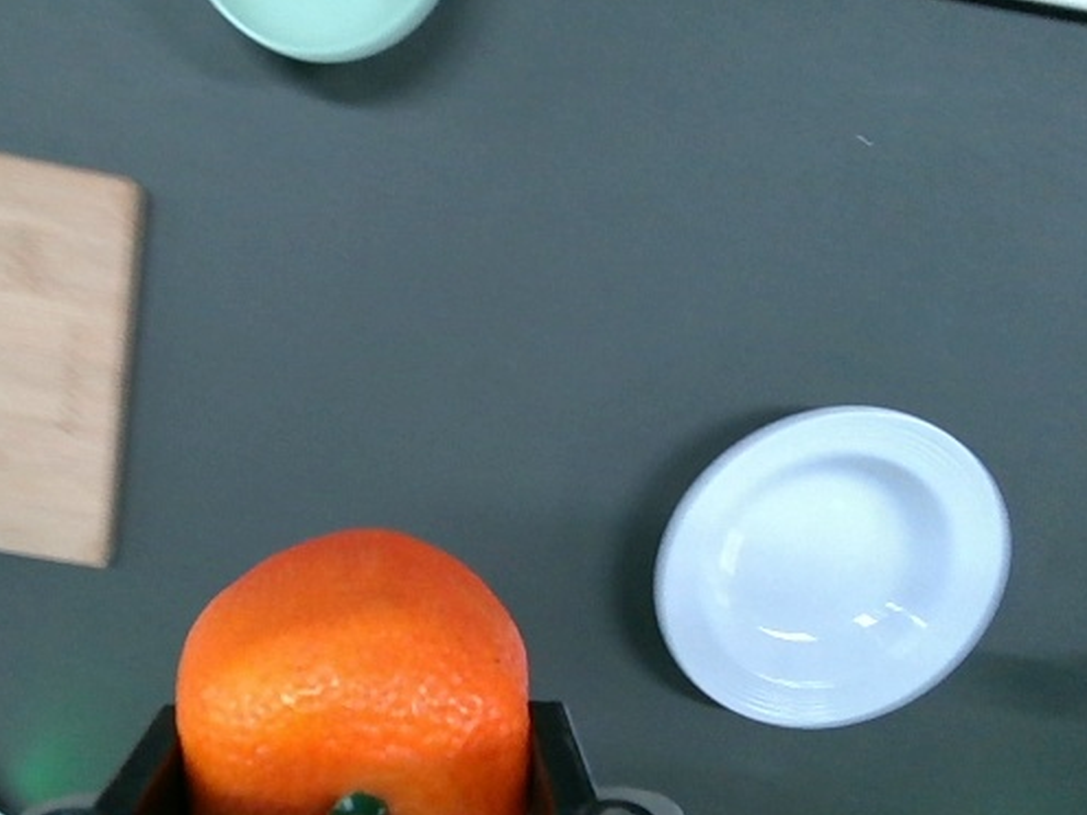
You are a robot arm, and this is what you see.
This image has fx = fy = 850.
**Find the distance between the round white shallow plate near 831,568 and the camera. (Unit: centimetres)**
55 centimetres

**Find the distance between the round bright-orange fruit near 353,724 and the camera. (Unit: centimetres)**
13 centimetres

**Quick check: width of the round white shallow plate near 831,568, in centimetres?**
22 centimetres

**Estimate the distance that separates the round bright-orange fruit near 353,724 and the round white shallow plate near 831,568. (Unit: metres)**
0.51 metres

